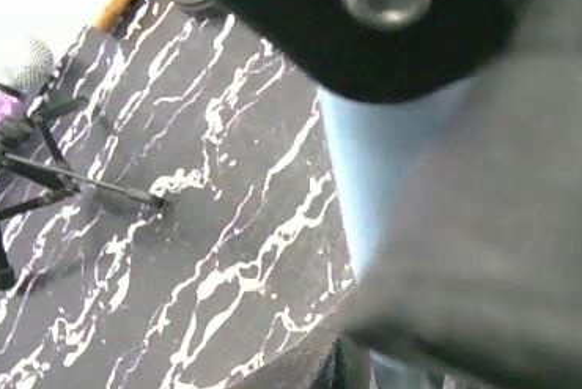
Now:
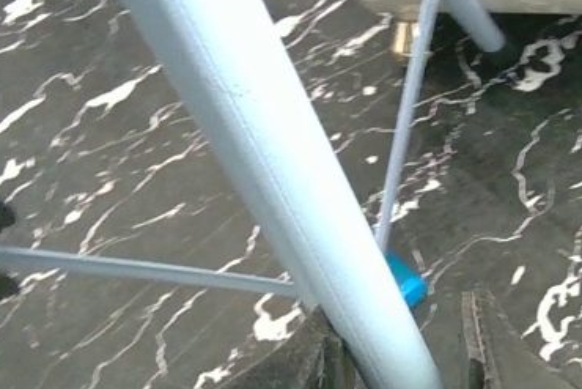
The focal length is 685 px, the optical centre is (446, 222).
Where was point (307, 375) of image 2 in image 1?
on the gripper
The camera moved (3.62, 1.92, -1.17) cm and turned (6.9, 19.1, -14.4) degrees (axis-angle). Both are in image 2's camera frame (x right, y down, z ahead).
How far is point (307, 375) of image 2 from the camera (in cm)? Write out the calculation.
Match in image 1: it moves with the camera, so can't triangulate
Depth ~ 9.4 cm
